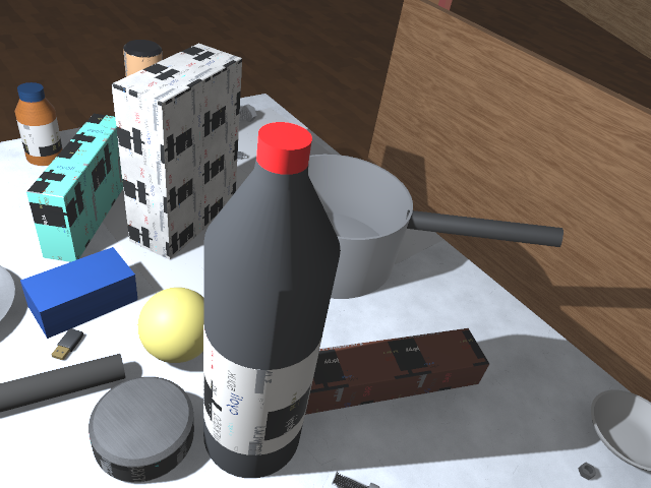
<question>What's the straight distance from the bottle at pixel (265, 307) over to pixel (254, 203), in millimetres?</question>
<answer>64 millimetres</answer>
<question>What's the straight distance from the plug at pixel (67, 344) over to the can at pixel (141, 429), in millimetres?</question>
<answer>143 millimetres</answer>
<question>What's the straight distance from pixel (62, 87) over to the box at pixel (395, 369), in millimetres?</question>
<answer>2369 millimetres</answer>
<question>What's the straight distance from pixel (579, 324) over to pixel (152, 78), in millimetres?</question>
<answer>853 millimetres</answer>
<question>What's the straight distance from pixel (333, 208) over to pixel (286, 125), in millimetres?</question>
<answer>452 millimetres</answer>
